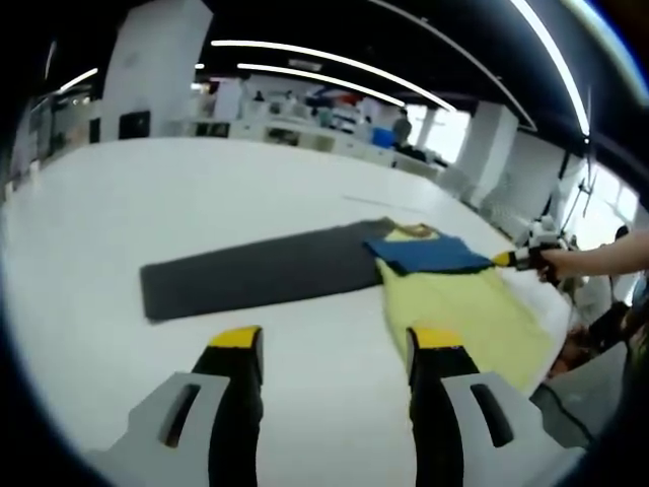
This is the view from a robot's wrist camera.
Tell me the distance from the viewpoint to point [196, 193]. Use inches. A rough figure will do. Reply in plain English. The depth of point [196, 193] is 15 inches.
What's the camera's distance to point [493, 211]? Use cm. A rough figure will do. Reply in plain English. The estimated depth of point [493, 211] from the camera is 328 centimetres.
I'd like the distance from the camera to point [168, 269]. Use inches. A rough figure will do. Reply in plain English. From where the picture was taken, point [168, 269] is about 8 inches away.
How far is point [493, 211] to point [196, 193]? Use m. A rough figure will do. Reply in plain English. As the crow flies, point [493, 211] to point [196, 193] is 4.45 metres.
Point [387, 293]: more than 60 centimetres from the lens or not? No
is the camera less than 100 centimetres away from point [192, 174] Yes
